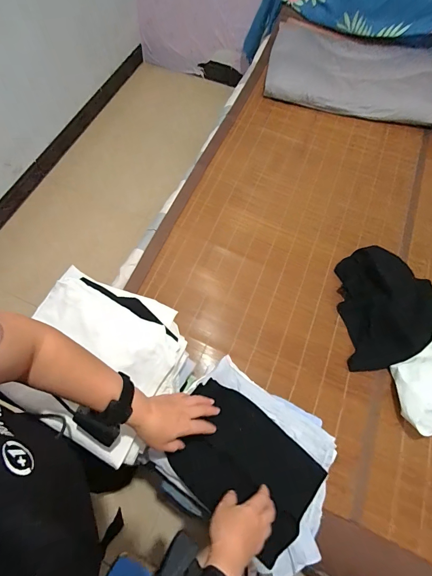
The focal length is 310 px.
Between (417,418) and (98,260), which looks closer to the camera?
(417,418)

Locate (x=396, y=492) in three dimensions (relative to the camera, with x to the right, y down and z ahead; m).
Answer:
(0.415, 0.475, 0.791)

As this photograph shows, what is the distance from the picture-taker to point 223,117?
1.22 meters

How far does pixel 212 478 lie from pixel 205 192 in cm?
82.6

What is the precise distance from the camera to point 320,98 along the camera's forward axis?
4.215ft

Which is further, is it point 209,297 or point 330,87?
point 330,87

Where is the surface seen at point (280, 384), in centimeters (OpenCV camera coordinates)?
(16.9, 25.9, 87.7)

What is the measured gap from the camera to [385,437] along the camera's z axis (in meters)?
0.84

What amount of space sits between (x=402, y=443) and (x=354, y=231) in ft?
2.05

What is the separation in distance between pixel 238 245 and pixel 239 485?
656 millimetres

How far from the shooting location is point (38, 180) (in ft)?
4.92

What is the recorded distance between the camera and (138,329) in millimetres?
570

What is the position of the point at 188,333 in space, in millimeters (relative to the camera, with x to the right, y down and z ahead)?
(-82, 126, 895)

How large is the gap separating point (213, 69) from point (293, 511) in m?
2.19

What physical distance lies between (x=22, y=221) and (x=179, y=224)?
3.405 feet

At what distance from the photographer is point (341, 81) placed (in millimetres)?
1281

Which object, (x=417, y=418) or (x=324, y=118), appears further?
(x=324, y=118)

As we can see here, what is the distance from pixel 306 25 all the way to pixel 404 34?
1.329 feet

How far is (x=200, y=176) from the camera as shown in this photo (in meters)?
1.08

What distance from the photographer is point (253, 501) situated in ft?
1.58

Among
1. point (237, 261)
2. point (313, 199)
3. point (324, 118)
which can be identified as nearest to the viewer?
point (237, 261)

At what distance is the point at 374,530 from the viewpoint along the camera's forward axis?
774 mm

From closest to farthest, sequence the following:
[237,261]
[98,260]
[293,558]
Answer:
[293,558] < [237,261] < [98,260]
